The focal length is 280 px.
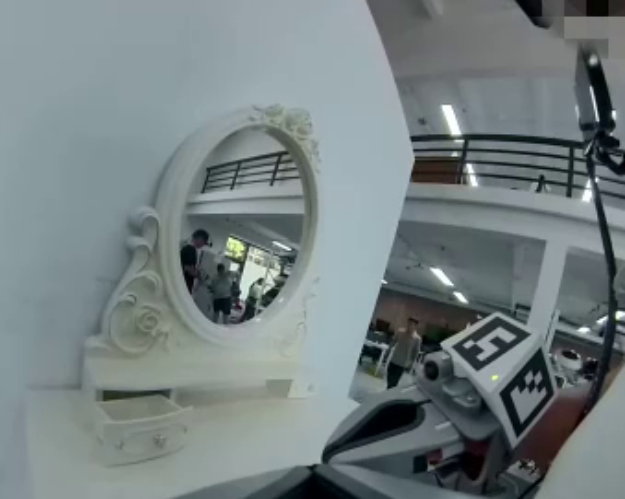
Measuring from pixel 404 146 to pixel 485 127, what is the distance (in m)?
3.973

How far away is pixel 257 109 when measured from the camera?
0.788m

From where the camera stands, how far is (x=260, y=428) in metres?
0.611

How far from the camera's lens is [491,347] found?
7.88 inches

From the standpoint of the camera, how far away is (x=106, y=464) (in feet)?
0.921

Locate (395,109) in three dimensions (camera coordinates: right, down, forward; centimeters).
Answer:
(45.7, -80.6, 156.5)

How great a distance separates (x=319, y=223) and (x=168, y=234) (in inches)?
23.39

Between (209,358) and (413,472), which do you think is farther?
(209,358)

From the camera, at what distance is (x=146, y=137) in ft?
1.969

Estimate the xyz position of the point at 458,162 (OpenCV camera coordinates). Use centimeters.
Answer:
(227.2, -147.0, 430.9)

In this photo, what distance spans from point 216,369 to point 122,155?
588 mm

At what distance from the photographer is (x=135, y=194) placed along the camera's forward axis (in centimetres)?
59.1

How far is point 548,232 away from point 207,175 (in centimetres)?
387.6

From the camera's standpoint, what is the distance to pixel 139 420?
1.121 ft

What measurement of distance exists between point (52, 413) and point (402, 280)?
262.99 inches

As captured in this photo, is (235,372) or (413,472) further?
(235,372)

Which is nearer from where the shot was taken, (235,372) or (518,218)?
(235,372)

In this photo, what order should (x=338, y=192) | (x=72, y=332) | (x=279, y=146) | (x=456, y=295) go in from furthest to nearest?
(x=456, y=295) > (x=338, y=192) > (x=279, y=146) > (x=72, y=332)

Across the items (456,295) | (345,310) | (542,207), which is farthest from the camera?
(456,295)

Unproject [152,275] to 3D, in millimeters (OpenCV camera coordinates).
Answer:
(-361, 42, 578)

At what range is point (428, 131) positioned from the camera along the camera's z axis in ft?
16.046

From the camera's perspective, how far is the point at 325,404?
96.9 centimetres

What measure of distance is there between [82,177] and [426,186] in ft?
14.664
